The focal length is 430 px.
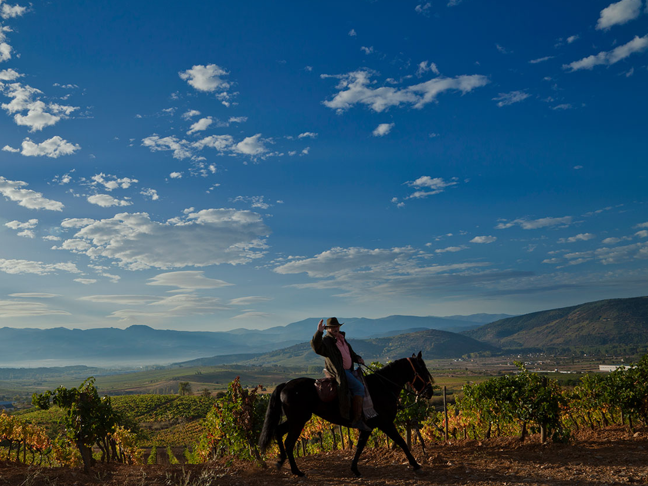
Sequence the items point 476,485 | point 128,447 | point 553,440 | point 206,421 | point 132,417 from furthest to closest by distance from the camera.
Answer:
point 132,417 > point 128,447 > point 206,421 > point 553,440 > point 476,485

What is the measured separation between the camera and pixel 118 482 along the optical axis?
8.73 metres

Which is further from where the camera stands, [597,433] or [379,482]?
[597,433]

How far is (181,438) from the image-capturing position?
56.9 m

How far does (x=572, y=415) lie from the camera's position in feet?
52.2

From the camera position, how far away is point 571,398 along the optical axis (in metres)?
12.8

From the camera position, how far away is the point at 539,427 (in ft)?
36.4

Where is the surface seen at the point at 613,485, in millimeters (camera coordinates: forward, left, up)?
(7405, -4970, -4199)

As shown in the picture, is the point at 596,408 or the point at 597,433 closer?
the point at 597,433

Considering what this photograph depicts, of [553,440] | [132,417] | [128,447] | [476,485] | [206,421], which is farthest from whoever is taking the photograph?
[132,417]

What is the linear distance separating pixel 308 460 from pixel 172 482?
3.66 metres

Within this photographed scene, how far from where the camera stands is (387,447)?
36.1 ft

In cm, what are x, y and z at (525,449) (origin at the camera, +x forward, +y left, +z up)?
(1039, -488, -504)

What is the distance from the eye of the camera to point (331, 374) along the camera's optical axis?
927 centimetres

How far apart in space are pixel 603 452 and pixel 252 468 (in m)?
7.90

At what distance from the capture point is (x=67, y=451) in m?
18.0

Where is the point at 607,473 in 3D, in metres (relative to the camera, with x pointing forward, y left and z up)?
(8.04, -5.28, -4.33)

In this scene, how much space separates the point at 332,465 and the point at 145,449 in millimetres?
47553

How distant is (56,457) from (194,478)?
16.9 meters

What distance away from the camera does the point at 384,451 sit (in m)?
10.7

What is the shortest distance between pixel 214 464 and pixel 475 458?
6.23 m

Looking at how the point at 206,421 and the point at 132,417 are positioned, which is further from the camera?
the point at 132,417

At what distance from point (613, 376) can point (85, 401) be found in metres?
14.6
